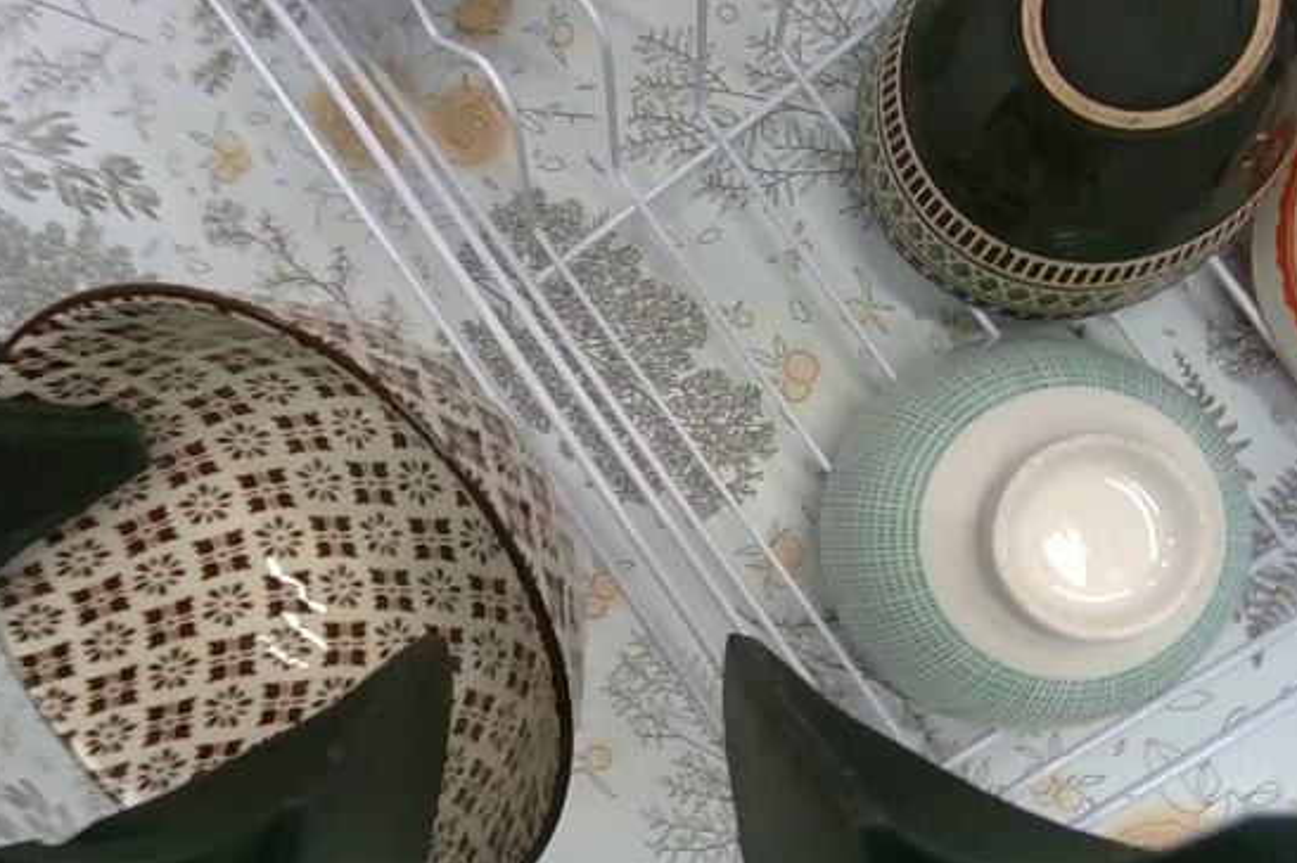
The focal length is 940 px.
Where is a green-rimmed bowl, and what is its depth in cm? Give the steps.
Position in the image: (937, 451)
Opposite edges: (1036, 340), (1036, 726)
Size in the image = 726 - 340 = 386 px
Physical size ~ 9.9 cm
Distance from the camera = focal length * physical size / size in the image = 940 * 9.9 / 386 = 24.1 cm
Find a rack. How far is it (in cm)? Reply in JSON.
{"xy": [669, 518], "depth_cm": 30.7}
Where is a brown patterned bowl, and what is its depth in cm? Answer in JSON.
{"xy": [337, 506], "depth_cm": 19.3}
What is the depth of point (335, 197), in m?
0.330
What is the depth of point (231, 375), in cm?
16.8
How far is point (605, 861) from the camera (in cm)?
31.7
